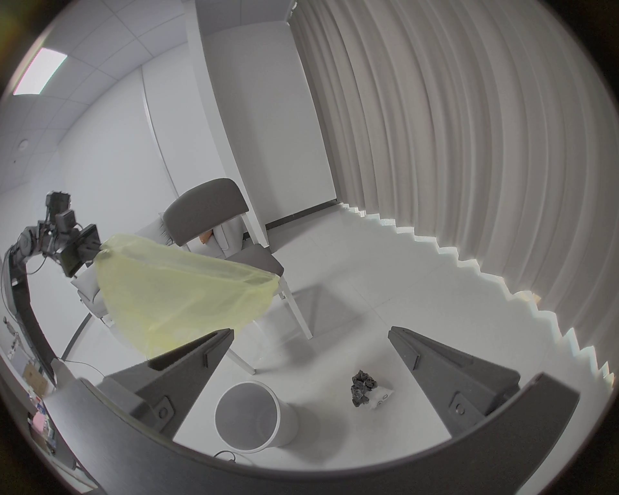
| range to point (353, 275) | 42 inches |
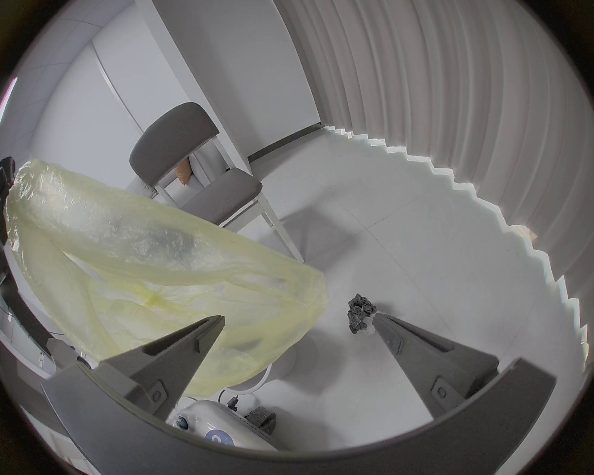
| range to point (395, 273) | 22 inches |
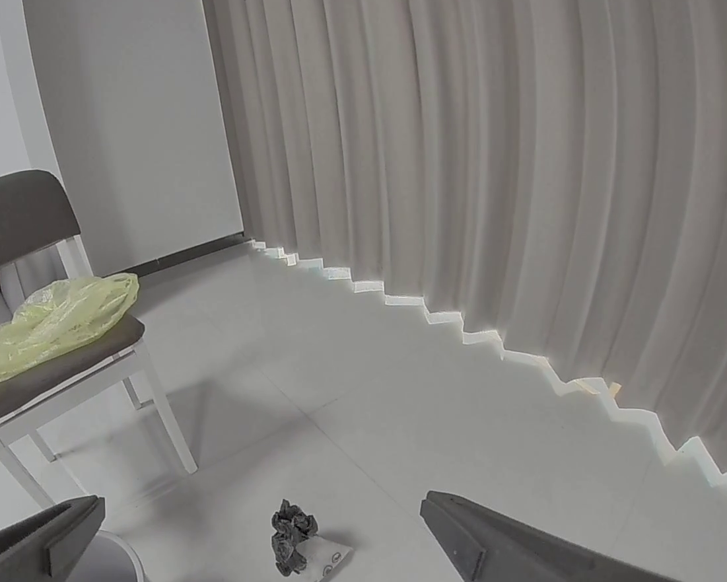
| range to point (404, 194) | 54 inches |
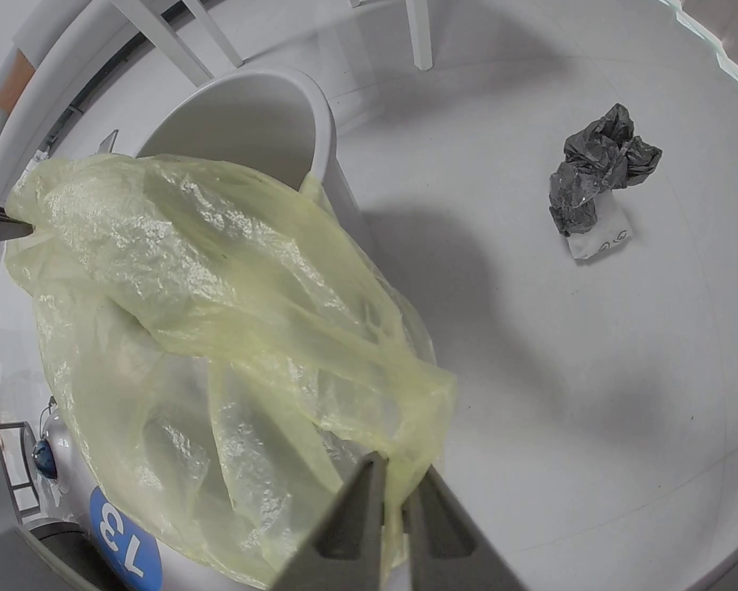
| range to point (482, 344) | 13 inches |
